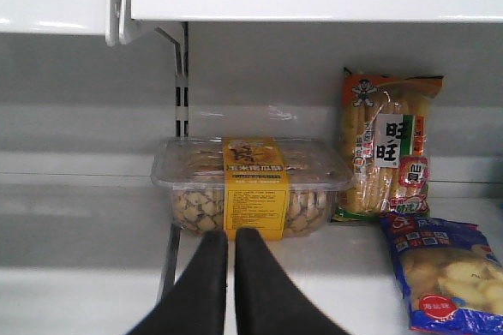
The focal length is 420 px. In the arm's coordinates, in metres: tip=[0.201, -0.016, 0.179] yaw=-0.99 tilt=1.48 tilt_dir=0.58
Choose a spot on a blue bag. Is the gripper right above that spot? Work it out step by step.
Blue bag: pixel (447, 284)
Spot straight below the gripper: (228, 315)
Gap right in the picture ≈ 0.214 m
Gap up in the picture ≈ 0.209 m
Picture right, in the arm's axes = (cos(yaw), sin(yaw)) = (cos(-0.99), sin(-0.99)) = (0.549, -0.836)
Picture up, in the arm's axes = (-sin(yaw), cos(yaw)) = (0.836, 0.549)
Move = gap right * picture right + gap up * picture up = 0.214 * (0.549, -0.836) + 0.209 * (0.836, 0.549) = (0.292, -0.064) m
Goal = tip + move = (0.201, -0.016) + (0.292, -0.064) = (0.493, -0.080) m
Length of the move = sqrt(0.292^2 + (-0.064)^2) = 0.299 m
Lined up (within 0.02 m)? 0.299 >= 0.02, so no
